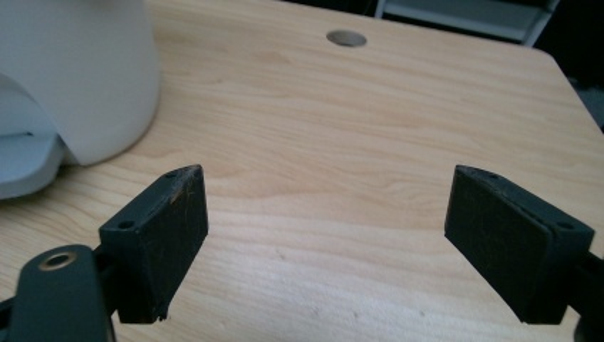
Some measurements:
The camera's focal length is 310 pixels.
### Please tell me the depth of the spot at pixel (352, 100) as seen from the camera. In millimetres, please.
Approx. 277 mm

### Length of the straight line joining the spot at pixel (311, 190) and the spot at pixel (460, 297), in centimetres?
Approx. 10.1 cm

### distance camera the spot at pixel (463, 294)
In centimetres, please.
Approx. 15.8 cm

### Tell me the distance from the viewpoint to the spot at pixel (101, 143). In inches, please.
Approx. 7.7 in

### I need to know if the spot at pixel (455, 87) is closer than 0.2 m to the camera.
No

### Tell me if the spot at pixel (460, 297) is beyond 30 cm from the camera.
No

